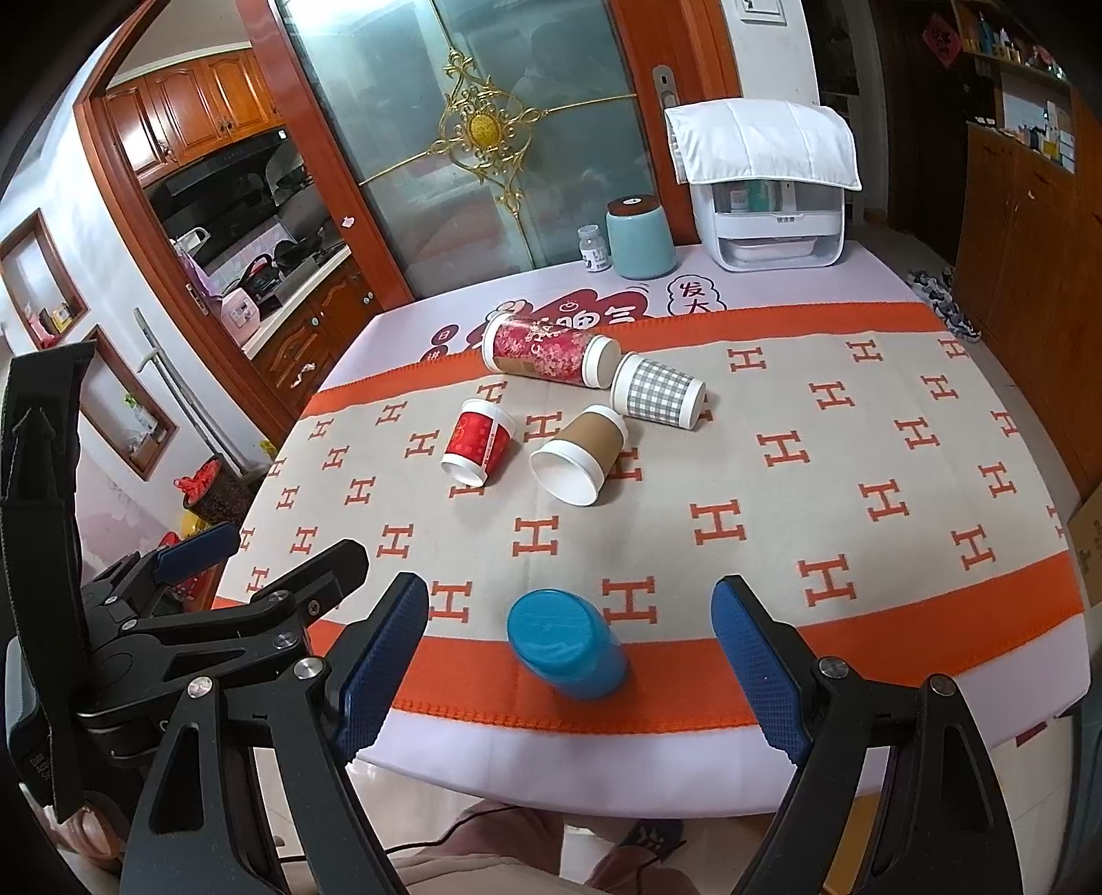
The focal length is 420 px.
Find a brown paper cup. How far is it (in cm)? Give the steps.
Pixel: (572, 467)
Edges: (554, 495), (601, 405)
Apparent size = √((601 - 554)² + (495 - 405)²) = 102 px
True size ≈ 10.5 cm
Distance = focal length · true size / apparent size = 420 · 10.5 / 102 = 43.2 cm
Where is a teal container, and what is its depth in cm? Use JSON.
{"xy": [640, 244], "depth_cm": 64.2}
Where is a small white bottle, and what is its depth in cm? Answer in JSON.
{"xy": [594, 253], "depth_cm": 73.1}
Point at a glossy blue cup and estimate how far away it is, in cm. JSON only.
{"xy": [560, 638], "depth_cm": 24.9}
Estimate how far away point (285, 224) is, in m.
1.823
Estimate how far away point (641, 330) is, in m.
0.596
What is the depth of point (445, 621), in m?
0.387
